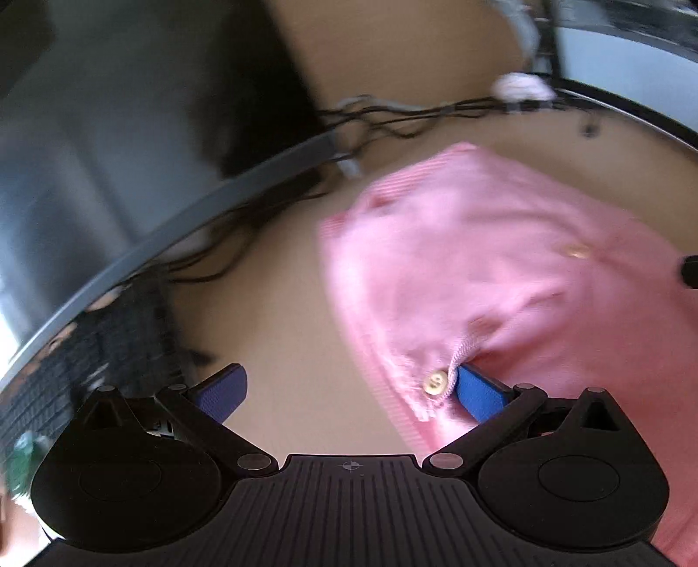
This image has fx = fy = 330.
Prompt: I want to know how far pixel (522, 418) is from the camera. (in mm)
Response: 75

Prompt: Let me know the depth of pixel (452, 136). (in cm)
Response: 34.1

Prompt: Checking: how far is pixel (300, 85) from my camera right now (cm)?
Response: 16.5

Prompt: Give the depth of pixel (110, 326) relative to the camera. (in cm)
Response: 23.0

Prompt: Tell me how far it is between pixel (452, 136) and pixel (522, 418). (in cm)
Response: 34.8

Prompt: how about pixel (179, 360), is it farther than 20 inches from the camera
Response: no

